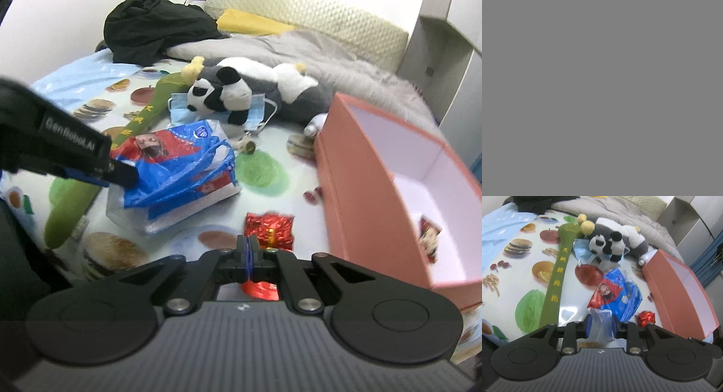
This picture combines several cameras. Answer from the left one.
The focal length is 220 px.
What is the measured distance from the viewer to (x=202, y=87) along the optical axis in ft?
1.098

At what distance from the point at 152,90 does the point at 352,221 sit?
50.7 cm

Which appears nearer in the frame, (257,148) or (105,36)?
(257,148)

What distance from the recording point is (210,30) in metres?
0.766

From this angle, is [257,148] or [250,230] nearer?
[250,230]

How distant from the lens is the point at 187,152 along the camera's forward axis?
8.22 inches

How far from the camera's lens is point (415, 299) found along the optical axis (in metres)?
0.048

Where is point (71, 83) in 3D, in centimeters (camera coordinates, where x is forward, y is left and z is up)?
(46.8, 52.5, 31.2)

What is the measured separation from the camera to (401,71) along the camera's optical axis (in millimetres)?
1489

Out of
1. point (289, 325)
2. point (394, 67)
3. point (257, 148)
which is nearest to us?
point (289, 325)

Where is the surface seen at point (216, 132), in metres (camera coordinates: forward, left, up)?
(0.232, 0.031, 0.058)

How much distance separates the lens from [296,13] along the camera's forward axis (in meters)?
1.450

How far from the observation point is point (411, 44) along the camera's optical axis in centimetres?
128.0

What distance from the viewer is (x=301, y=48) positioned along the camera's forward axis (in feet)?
2.766

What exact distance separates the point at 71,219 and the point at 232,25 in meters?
1.761

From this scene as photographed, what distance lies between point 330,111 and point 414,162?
0.815 feet

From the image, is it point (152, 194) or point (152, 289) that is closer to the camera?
point (152, 289)

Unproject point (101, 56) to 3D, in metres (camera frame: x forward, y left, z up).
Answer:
(0.678, 0.612, 0.554)

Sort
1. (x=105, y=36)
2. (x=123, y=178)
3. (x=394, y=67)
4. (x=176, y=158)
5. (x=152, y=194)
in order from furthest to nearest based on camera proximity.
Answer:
(x=394, y=67), (x=105, y=36), (x=176, y=158), (x=152, y=194), (x=123, y=178)

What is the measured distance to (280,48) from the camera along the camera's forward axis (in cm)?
81.3

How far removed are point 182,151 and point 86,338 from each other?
0.618 ft

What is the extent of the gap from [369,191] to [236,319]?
0.198 m

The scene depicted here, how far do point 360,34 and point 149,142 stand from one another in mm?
2045
